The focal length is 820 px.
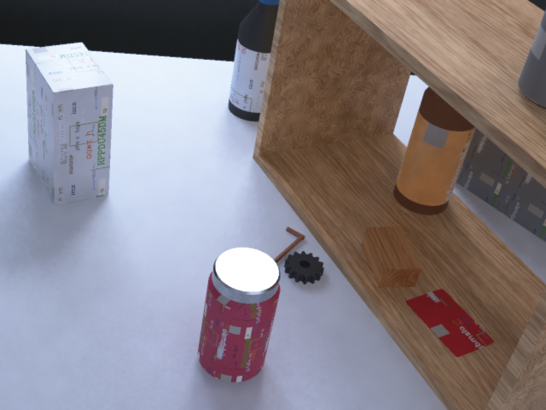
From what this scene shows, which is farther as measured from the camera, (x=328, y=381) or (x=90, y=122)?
(x=90, y=122)

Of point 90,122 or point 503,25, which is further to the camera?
point 90,122

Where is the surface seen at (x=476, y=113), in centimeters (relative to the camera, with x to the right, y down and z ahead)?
(17.0, -7.7, 69.6)

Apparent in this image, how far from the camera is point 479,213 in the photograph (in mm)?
1072

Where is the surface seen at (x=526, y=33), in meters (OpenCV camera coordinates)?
(0.255, -0.172, 0.837)

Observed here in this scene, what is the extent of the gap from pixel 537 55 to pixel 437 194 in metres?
0.33

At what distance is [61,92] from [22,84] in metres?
0.32

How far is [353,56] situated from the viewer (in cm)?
104.4

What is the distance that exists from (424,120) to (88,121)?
1.264 ft

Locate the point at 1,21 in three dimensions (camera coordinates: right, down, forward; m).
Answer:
(-0.442, -0.298, 1.321)

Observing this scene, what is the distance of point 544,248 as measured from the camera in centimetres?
103.3

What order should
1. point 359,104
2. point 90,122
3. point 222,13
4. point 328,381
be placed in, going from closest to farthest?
point 328,381 → point 90,122 → point 359,104 → point 222,13

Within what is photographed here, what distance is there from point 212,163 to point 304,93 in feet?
0.49

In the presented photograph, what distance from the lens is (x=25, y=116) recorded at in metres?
1.08

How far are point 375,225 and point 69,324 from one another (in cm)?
38.5

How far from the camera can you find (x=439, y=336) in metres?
0.86

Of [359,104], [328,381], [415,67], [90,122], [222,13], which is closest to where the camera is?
[415,67]

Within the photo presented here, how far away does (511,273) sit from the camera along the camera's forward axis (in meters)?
0.96

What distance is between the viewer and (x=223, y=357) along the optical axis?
2.498ft

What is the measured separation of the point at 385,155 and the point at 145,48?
0.49 m

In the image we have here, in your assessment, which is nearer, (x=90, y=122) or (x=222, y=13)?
(x=90, y=122)

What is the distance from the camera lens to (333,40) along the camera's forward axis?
1.01 meters

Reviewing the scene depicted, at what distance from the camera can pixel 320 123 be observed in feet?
3.58
